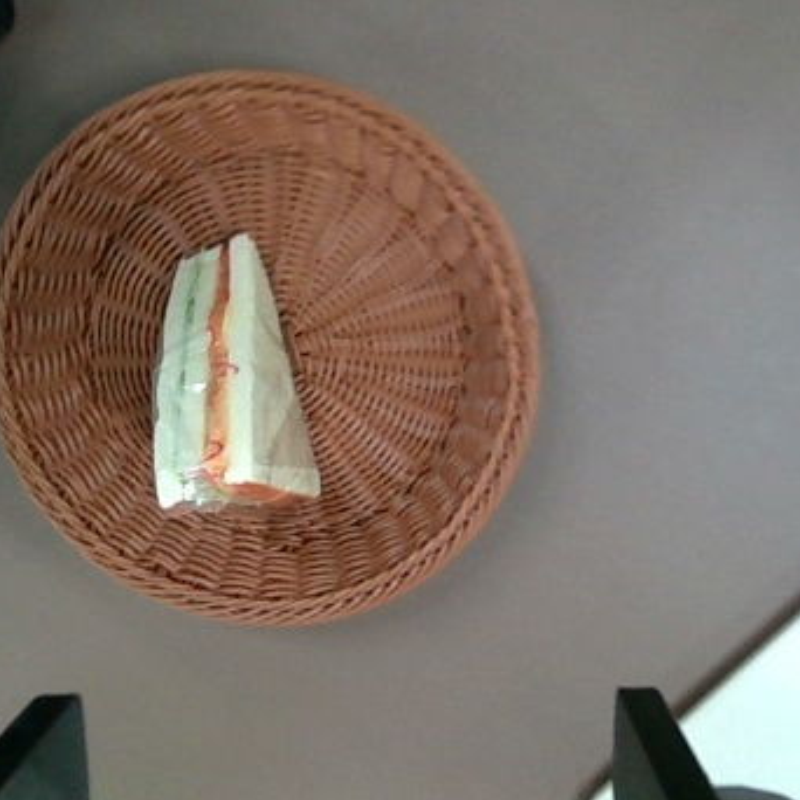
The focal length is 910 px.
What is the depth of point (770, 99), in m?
0.501
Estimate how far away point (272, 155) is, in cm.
50.2
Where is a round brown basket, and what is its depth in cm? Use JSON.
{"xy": [417, 225], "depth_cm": 50.9}
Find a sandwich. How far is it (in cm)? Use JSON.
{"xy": [235, 391], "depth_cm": 44.7}
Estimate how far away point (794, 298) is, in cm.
52.1
